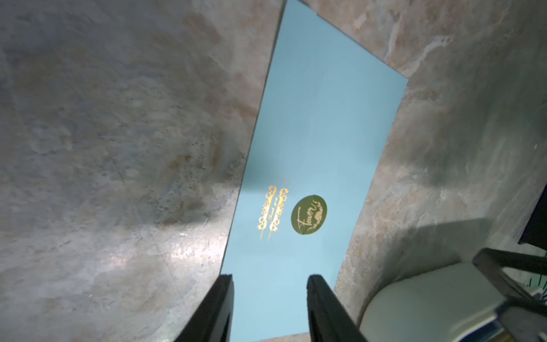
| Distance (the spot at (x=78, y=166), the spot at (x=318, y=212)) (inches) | 5.7 |
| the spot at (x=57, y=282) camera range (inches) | 3.9 |
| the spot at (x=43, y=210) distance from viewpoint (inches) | 3.5 |
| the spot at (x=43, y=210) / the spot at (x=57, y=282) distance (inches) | 1.5 |
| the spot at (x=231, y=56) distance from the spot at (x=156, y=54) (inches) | 1.4 |
